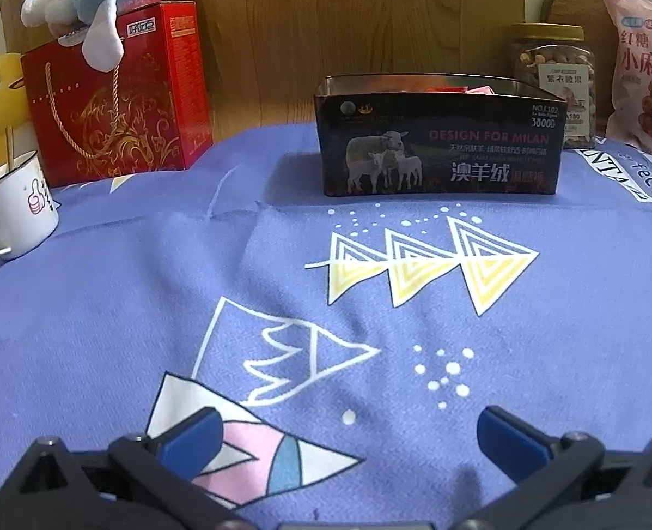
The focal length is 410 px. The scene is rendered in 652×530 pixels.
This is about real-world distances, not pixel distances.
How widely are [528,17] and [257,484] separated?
0.57 m

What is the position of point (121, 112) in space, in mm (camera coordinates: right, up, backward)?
(-224, 173, -382)

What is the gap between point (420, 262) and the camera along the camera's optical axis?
9.40 inches

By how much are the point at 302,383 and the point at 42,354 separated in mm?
176

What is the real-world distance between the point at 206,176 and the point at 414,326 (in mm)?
264

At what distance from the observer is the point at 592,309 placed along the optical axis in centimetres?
19.3

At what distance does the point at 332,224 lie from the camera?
28.0 cm

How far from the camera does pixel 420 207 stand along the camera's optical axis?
11.25 inches

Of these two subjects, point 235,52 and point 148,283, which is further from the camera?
point 235,52

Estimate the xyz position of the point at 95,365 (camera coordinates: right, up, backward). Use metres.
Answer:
(-0.132, -0.052, -0.198)

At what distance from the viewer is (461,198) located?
305mm

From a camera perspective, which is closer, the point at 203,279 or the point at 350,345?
the point at 350,345

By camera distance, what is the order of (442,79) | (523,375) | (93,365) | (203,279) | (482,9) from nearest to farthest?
1. (523,375)
2. (93,365)
3. (203,279)
4. (442,79)
5. (482,9)

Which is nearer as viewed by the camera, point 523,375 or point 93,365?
point 523,375

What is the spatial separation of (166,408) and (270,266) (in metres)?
0.11

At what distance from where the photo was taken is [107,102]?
37.3 cm

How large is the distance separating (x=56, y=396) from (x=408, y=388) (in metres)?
0.19

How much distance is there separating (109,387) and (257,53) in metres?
0.43

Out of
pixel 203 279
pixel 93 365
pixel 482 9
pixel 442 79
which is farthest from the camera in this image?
pixel 482 9

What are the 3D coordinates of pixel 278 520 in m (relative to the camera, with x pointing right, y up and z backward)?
(-0.019, -0.093, -0.127)

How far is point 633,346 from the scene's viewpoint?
0.17 meters

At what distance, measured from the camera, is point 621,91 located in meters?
0.39

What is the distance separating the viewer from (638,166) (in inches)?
12.87
